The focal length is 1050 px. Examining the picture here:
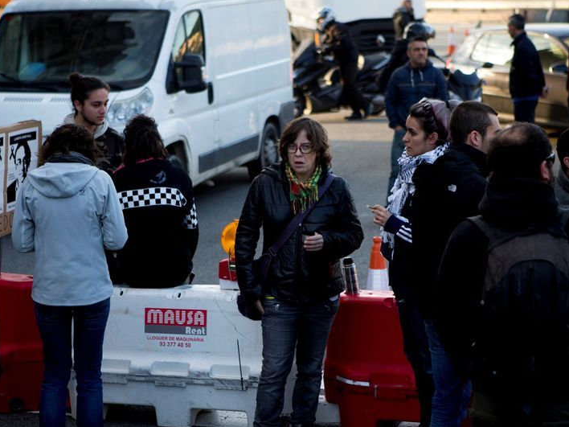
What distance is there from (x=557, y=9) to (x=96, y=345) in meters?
29.2

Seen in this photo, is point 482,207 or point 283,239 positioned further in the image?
point 283,239

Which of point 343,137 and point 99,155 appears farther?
point 343,137

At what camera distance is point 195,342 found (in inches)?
221

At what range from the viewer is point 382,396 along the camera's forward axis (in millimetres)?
5370

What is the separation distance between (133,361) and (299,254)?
1.27 meters

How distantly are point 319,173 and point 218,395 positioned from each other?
1358mm

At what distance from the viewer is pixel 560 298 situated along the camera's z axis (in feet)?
11.1

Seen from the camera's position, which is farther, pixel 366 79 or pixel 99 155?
pixel 366 79

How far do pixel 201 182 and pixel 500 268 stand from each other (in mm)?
8498

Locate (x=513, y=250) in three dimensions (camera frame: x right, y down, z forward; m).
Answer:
(0.74, 0.12, 3.39)

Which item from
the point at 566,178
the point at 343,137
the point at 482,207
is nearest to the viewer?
the point at 482,207

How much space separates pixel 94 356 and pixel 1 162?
1969 millimetres

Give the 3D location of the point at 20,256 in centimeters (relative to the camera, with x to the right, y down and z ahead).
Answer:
(-240, 39, 958)

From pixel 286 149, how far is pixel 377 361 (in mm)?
1217

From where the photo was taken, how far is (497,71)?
1629 cm

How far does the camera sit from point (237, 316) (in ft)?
18.2

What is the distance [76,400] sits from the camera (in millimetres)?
5198

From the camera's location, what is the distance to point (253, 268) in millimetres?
5063

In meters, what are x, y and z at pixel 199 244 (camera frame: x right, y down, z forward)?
(-0.79, 0.29, 9.84)

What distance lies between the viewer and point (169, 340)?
18.6 ft

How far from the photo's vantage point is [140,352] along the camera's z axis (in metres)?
5.71

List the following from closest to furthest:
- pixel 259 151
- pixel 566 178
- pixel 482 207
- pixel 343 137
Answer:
pixel 482 207
pixel 566 178
pixel 259 151
pixel 343 137
